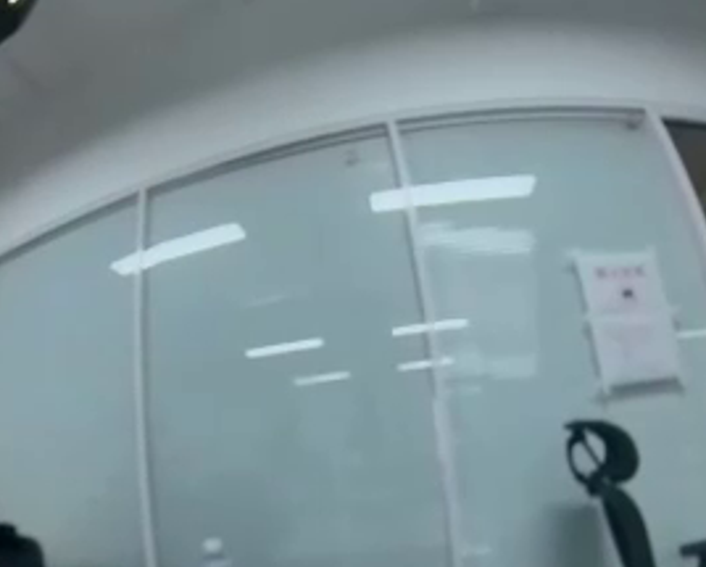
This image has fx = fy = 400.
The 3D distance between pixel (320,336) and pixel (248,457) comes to 0.48 m.
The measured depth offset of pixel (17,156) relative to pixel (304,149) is 0.48 m.
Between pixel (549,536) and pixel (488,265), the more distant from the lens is pixel (488,265).
